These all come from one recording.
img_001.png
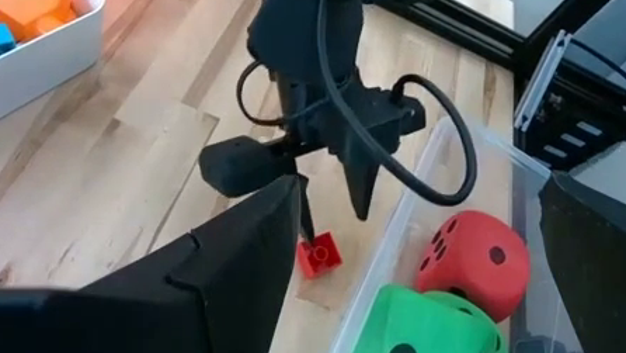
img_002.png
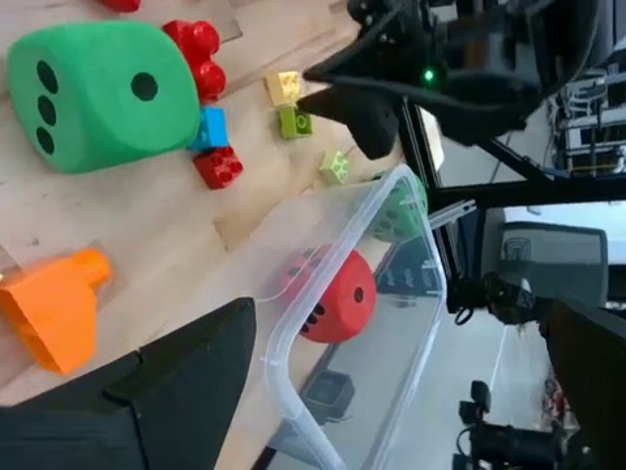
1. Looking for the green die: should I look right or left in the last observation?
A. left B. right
A
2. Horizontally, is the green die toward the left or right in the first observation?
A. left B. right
B
